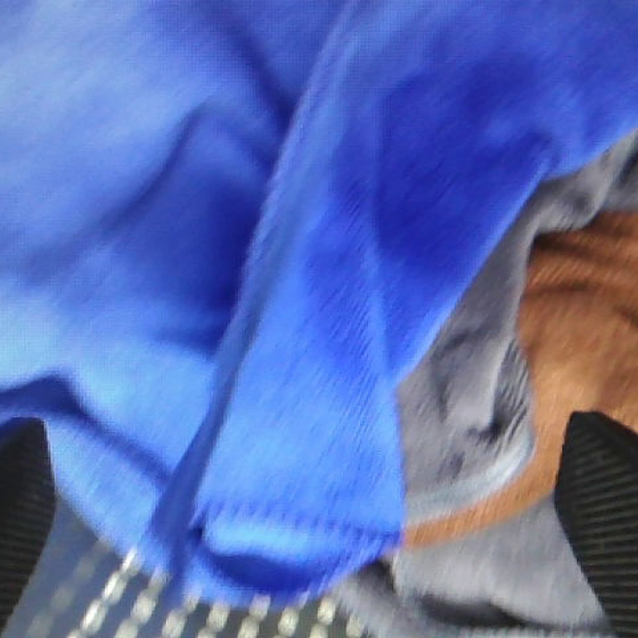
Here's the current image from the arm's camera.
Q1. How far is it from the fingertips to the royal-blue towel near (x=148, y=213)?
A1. approximately 2.9 inches

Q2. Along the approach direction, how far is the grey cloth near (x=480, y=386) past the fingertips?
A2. approximately 1.9 inches

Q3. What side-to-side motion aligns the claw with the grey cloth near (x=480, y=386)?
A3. 1.8 inches to the right

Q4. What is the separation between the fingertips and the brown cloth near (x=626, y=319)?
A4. approximately 3.7 inches

